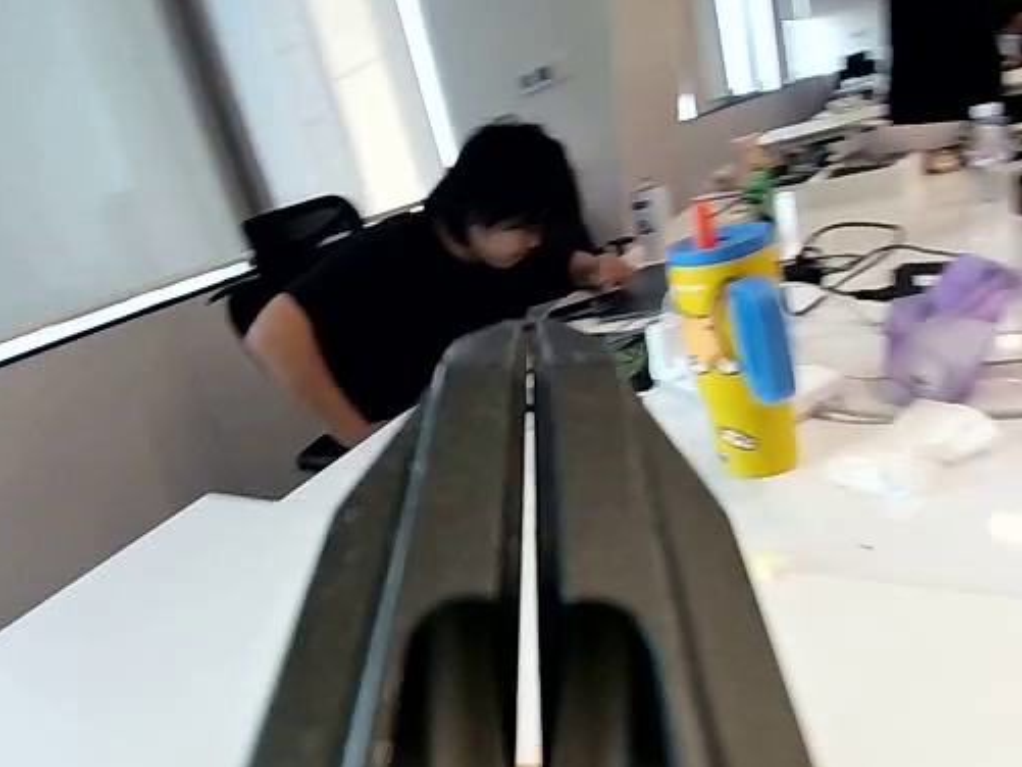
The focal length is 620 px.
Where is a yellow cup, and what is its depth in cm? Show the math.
Pixel: (739, 355)
Edges: (718, 233), (751, 476)
Size in pixels = sqrt((751 - 718)^2 + (476 - 233)^2) = 245 px
Physical size ≈ 18.7 cm
Depth = focal length * physical size / size in pixels = 620 * 18.7 / 245 = 47.3 cm
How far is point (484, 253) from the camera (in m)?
1.008
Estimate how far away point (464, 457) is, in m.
0.065
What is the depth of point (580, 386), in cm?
7.4
